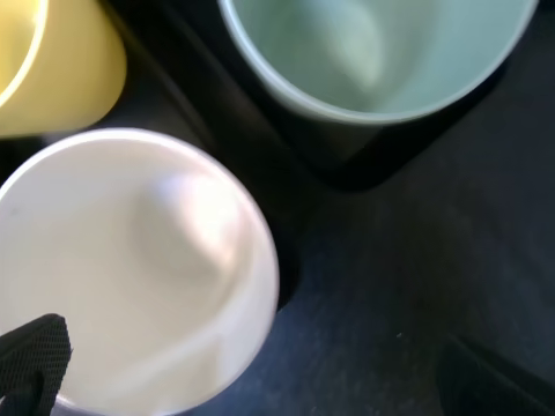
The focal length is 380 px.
1. side-to-side offset of the yellow cup from fingertips
[mm] Return JSON. Positive means left.
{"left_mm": 105}
2. Which vertical adjustment, up or down in the camera picture, aims the jaws straight at the yellow cup? Return JSON.
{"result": "up"}
3. How much farther forward along the approach axis is the yellow cup than the fingertips, in mm? Return JSON.
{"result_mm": 96}
